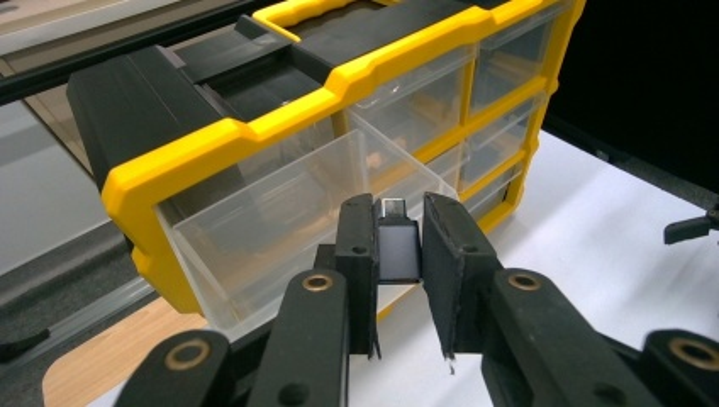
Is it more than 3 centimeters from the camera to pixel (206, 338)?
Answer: yep
